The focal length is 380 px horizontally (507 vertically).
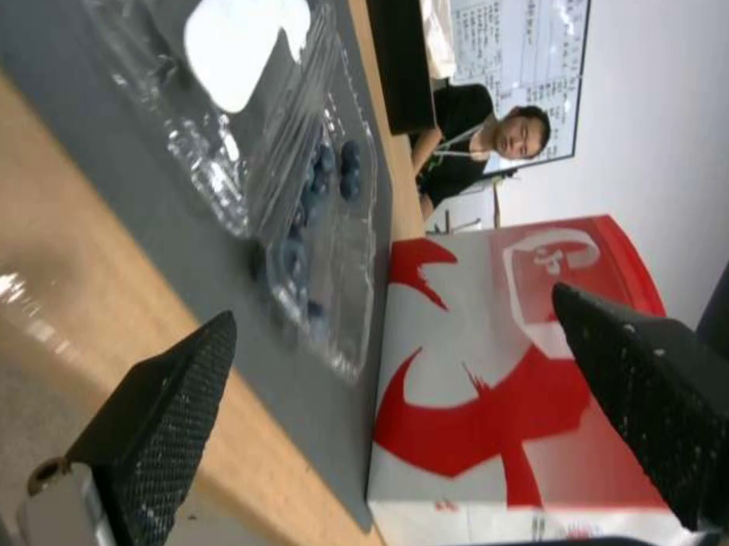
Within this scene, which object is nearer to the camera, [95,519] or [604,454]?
[95,519]

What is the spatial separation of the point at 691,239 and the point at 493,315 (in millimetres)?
3547

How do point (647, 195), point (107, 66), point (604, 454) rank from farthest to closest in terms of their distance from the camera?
point (647, 195), point (604, 454), point (107, 66)

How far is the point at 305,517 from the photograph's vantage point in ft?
0.782

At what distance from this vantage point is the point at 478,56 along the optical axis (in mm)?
2501

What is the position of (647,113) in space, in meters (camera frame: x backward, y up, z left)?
(-2.553, 0.798, -1.877)

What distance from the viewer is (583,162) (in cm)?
278.6

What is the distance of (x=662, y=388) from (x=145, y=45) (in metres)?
0.186

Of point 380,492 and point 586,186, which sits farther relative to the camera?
point 586,186

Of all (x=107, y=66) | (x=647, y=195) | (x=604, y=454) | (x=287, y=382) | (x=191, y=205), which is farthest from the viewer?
(x=647, y=195)

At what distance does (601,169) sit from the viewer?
2791 mm

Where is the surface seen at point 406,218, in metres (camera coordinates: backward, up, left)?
(-0.722, 0.076, -0.079)

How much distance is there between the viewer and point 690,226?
9.678 ft

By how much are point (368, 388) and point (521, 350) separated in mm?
155

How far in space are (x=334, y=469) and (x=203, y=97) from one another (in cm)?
21.3

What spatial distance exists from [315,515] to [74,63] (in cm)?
22.3

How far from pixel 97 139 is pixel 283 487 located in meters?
0.162

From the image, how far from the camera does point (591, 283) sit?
396mm

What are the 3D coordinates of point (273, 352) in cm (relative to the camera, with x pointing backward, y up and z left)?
(-22.3, -3.5, 5.3)

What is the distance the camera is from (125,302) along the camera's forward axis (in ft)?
0.437

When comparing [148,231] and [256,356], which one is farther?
[256,356]

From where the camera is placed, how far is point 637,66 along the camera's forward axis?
241.4 centimetres

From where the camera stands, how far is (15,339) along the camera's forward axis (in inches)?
4.01
